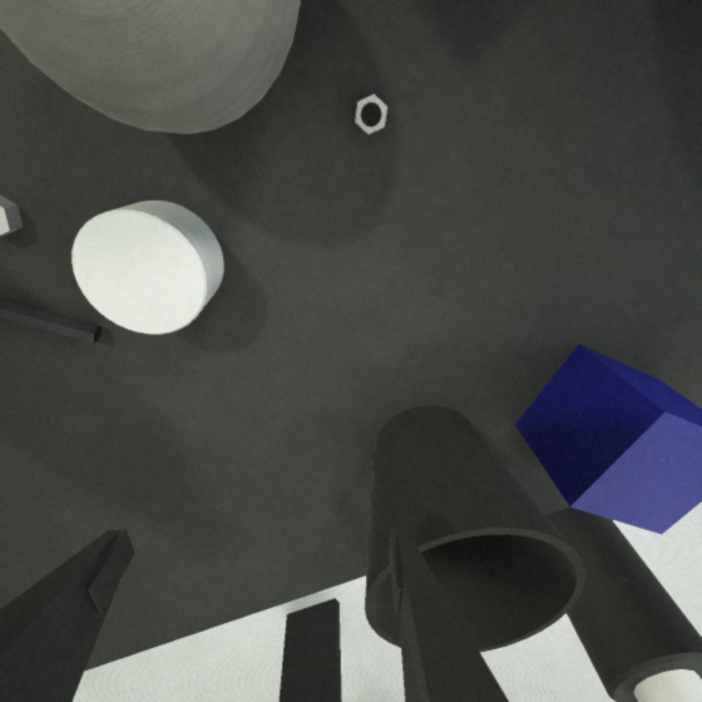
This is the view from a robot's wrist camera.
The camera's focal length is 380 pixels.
distance camera the cube near x=617, y=441
A: 140 millimetres B: 212 millimetres
Answer:
A
I need to know: is the nut near x=381, y=110 over 300 millimetres from the camera?
A: No B: Yes
Answer:
A
What's the range from the camera to the cylinder near x=148, y=266?
A: 121 millimetres B: 308 millimetres C: 76 millimetres D: 193 millimetres
Answer:
A
In terms of distance to the camera, which is greater: point x=537, y=292 or point x=271, y=164?
A: point x=271, y=164 B: point x=537, y=292
Answer:
B
